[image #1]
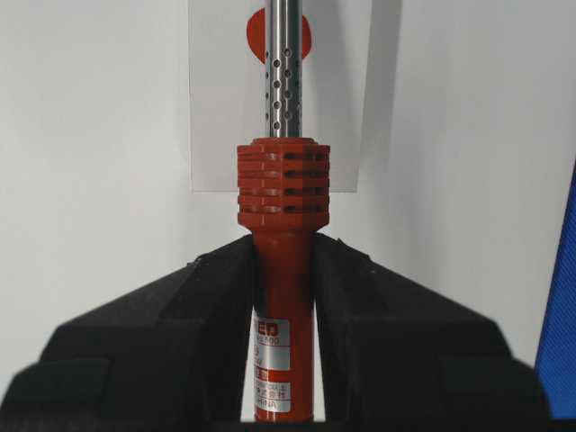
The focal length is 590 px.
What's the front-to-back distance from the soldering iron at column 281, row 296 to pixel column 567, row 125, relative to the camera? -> 6.2 centimeters.
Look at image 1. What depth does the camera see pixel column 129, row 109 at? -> 20.2 centimeters.
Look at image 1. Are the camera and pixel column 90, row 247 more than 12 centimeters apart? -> Yes.
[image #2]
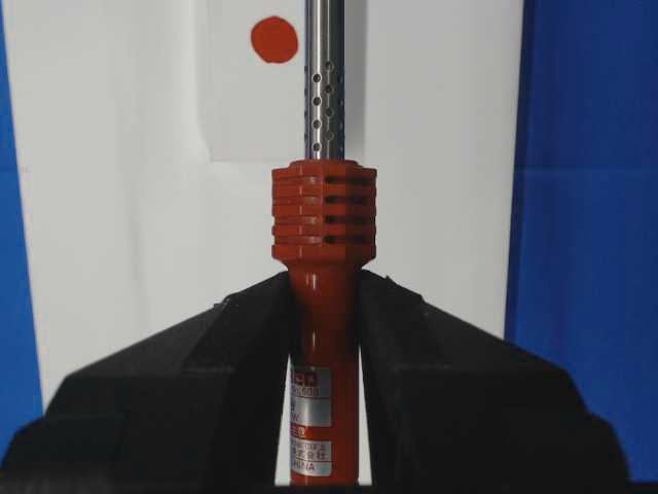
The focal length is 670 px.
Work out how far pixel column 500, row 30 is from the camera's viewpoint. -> 29.8 centimeters.
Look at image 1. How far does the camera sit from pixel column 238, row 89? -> 19.7 centimeters.
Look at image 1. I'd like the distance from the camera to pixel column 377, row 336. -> 8.0 centimeters.
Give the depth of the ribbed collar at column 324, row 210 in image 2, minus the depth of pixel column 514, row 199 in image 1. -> -7.7 centimeters.
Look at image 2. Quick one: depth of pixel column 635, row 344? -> 34.3 centimeters.
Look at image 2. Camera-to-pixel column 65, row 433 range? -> 7.1 centimeters.
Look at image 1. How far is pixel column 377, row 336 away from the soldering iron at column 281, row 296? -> 7.2 centimeters.
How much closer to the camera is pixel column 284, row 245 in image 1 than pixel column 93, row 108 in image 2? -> 14.1 centimeters.
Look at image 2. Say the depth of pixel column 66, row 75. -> 28.6 centimeters.
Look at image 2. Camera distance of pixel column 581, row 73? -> 30.6 centimeters.
